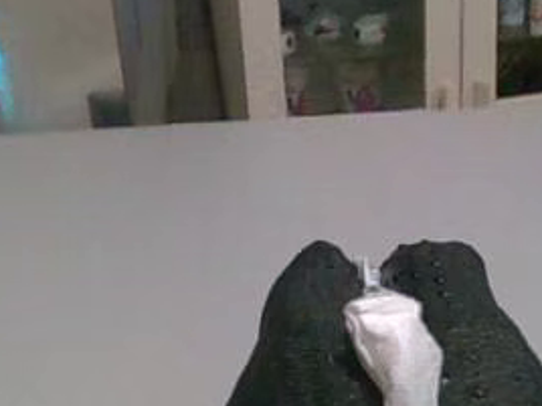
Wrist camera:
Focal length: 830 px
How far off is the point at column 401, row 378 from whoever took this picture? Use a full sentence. The depth at the point at column 401, row 378 is 6.9 centimetres.
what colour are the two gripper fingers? dark grey or black
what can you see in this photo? gripper fingers, a pale item between them, a tabletop, a glass-fronted cabinet, a curtain
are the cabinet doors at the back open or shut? they look shut.
